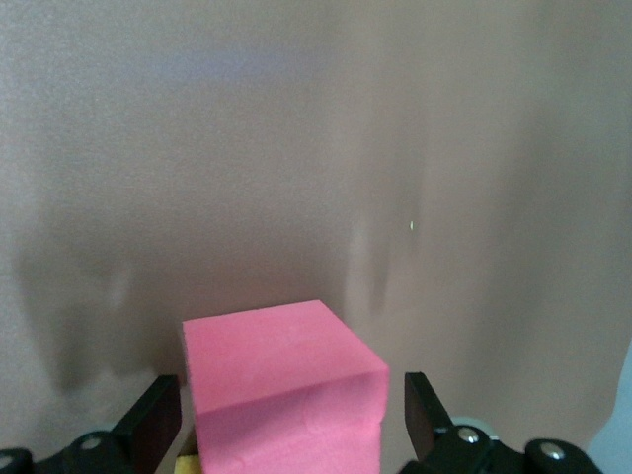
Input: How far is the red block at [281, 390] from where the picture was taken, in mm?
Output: 109
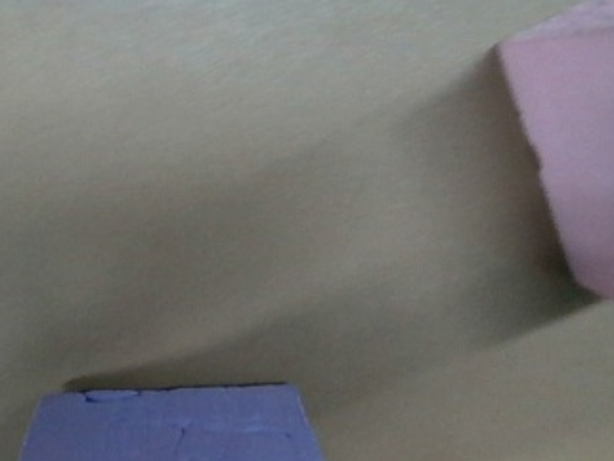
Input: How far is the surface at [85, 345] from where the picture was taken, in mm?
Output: 173
